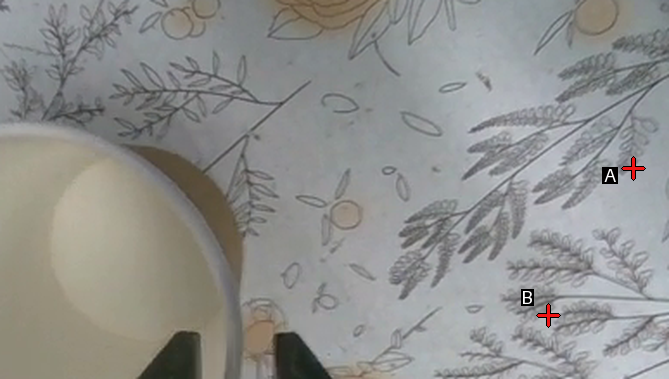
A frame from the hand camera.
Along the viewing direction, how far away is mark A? 8.8 inches
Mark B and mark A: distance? 1.9 inches
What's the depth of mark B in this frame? 9.1 inches
